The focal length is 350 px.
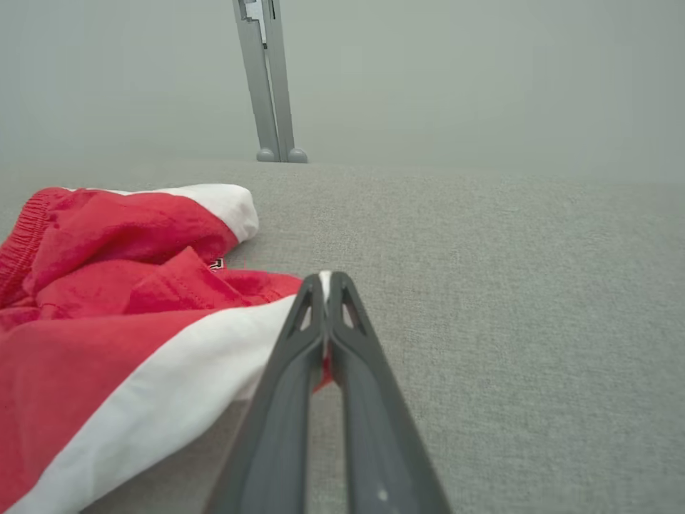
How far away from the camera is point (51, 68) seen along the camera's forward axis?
63.7 cm

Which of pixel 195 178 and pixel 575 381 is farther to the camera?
pixel 195 178

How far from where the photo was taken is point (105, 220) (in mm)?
198

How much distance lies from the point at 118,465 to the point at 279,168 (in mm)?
321

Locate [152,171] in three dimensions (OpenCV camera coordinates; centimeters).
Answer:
(-21.1, -9.5, 37.4)

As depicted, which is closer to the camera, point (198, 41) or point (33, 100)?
point (198, 41)

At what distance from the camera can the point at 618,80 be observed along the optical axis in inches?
22.25

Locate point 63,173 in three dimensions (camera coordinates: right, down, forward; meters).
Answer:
(-0.326, -0.098, 0.378)

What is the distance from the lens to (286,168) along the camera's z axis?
1.248ft

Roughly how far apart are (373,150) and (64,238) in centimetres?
57.9

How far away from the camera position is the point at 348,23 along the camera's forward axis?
552 mm

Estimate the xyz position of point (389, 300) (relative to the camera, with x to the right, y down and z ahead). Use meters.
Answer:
(0.030, 0.028, 0.228)

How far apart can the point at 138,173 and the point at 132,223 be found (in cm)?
21.0

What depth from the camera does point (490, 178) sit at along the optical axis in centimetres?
35.4

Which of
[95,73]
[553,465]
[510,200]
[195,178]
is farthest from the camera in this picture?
[95,73]

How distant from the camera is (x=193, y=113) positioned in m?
0.676

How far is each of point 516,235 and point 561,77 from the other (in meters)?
0.447

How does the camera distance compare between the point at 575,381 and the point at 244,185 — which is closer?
the point at 575,381

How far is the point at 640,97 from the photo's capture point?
0.578 meters

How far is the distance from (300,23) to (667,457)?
651 millimetres

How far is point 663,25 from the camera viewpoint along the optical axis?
0.511 meters

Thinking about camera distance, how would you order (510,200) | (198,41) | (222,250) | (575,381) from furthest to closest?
(198,41) > (510,200) > (222,250) > (575,381)

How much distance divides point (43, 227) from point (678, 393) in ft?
1.244
